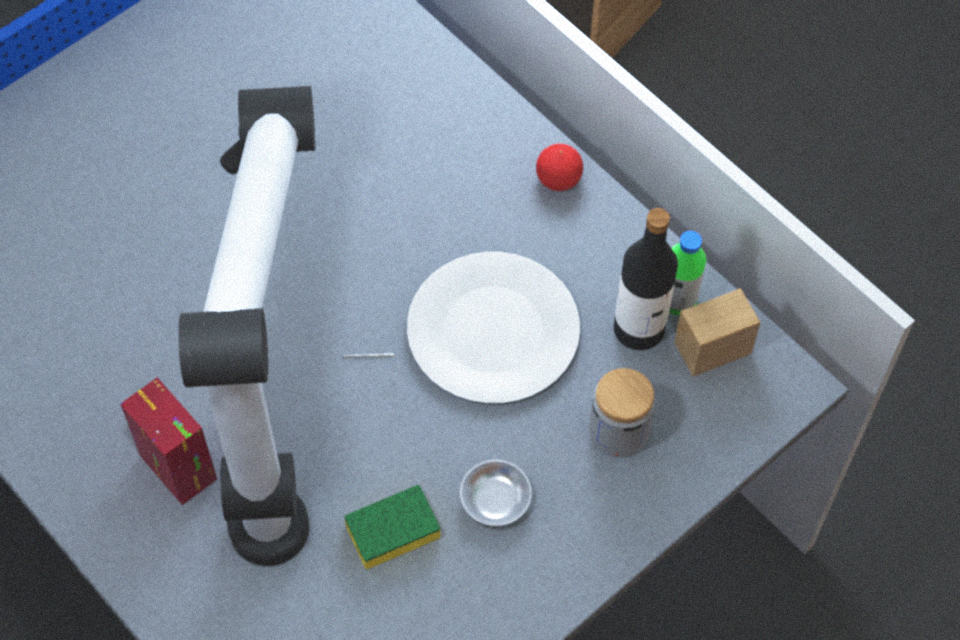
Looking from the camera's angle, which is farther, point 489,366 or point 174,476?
point 489,366

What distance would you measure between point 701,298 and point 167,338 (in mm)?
790

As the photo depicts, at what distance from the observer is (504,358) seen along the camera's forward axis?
257.2 centimetres

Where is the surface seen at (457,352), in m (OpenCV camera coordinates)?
(-0.033, 0.047, 2.576)

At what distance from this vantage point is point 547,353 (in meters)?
2.570

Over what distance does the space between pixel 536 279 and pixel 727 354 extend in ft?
1.001

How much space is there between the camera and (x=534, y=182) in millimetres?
2727

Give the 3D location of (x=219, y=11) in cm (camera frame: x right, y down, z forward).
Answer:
(-42.6, -50.4, 288.8)

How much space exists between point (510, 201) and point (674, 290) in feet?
1.025

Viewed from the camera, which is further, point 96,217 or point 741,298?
point 96,217

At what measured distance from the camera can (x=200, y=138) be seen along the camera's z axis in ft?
9.068

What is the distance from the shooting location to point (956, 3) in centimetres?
385.6

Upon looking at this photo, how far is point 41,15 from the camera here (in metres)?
2.753

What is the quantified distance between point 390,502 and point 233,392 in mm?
473

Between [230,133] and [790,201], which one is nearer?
[230,133]

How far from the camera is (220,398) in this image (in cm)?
203.0

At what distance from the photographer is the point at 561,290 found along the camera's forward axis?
2.617m
